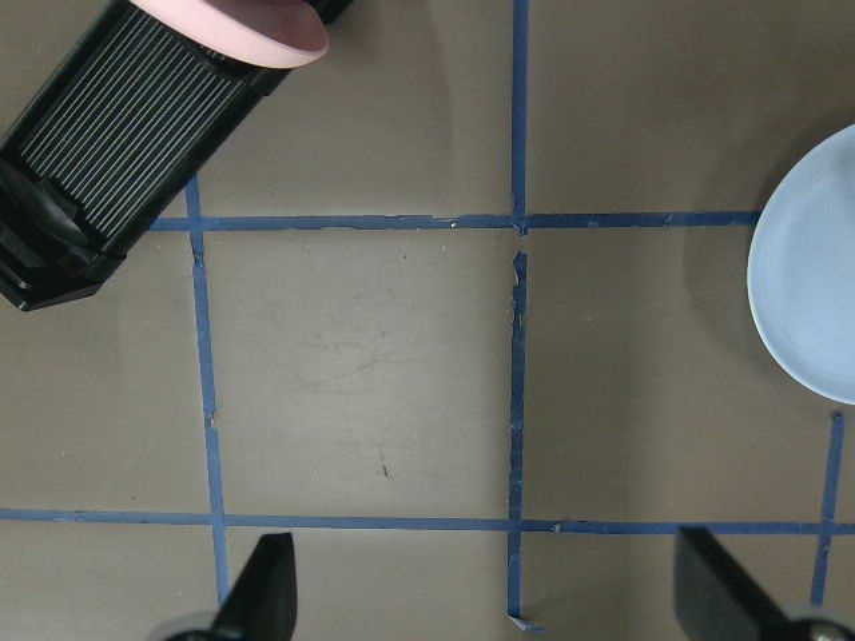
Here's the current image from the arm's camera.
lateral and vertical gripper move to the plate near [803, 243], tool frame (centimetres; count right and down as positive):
(25.0, -8.2)
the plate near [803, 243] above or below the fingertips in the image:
above
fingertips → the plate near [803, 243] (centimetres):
39.3
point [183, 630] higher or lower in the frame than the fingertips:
lower
